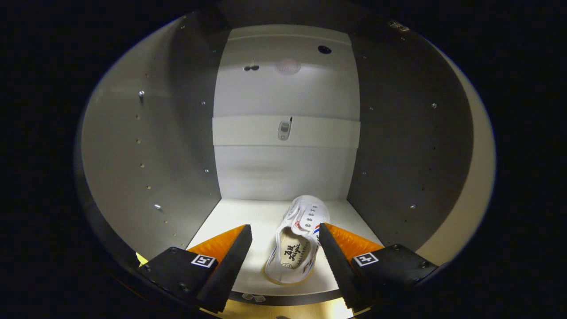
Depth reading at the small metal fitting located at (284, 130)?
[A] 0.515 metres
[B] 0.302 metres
B
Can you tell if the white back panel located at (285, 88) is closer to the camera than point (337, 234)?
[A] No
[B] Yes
A
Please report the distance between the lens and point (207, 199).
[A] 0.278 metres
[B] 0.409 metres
A
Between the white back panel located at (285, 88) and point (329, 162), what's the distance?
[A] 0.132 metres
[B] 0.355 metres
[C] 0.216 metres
C
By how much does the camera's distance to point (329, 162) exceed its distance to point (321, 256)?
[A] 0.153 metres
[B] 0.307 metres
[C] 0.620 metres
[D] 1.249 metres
A
